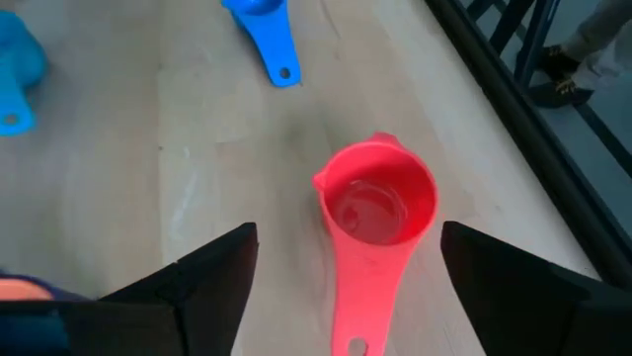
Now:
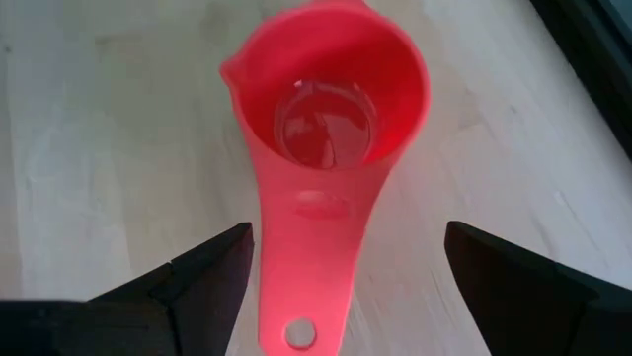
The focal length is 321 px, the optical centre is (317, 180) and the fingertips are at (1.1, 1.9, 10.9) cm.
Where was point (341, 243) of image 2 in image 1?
[383, 290]
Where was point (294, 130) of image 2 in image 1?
[351, 212]
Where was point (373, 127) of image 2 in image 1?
[401, 216]
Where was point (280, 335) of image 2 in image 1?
[345, 349]
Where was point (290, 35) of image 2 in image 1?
[353, 157]
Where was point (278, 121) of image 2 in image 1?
[338, 206]
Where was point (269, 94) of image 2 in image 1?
[334, 189]
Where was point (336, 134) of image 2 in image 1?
[377, 218]
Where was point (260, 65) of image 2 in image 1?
[333, 175]
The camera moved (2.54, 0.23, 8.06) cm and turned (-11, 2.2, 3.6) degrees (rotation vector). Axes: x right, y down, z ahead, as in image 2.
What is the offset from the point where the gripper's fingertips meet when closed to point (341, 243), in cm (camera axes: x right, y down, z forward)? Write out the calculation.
In image 1: (383, 290)
Lens distortion: small
Corrected for the turn = (383, 290) rotated by (11, -2.2, -3.6) degrees = (372, 220)
Shift in x = 372 - 341 = 31 px
Pixels from centre = 372 - 317 = 55 px
Depth = (focal length · move right - pixels from centre · move ahead) / shift = (321 · 2.54 - 55 · 8.06) / 31 = (815.34 - 443.3) / 31 = 372.04 / 31 = 12.0 cm
Right of the camera = (x - centre x) · depth / focal length = (341 - 317) · 12.0 / 321 = 0.9 cm
Down from the camera = (y - centre y) · depth / focal length = (243 - 180) · 12.0 / 321 = 2.4 cm
Offset = (right, down, depth) - fingertips = (0.9, 2.4, 12.0) - (1.1, 1.9, 10.9) = (-0.2, 0.5, 1.1) cm
Between the fingers? maybe
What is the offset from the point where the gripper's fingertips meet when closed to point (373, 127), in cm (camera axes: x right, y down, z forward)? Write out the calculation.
In image 1: (401, 216)
Lens distortion: small, but the shift is too small to rely on once the turn is undone
Depth ≈ 15.6 cm
Right of the camera = (x - centre x) · depth / focal length = (373 - 317) · 15.6 / 321 = 2.7 cm
Down from the camera = (y - centre y) · depth / focal length = (127 - 180) · 15.6 / 321 = -2.6 cm
Offset = (right, down, depth) - fingertips = (2.7, -2.6, 15.6) - (1.1, 1.9, 10.9) = (1.6, -4.5, 4.7) cm
Between the fingers? no
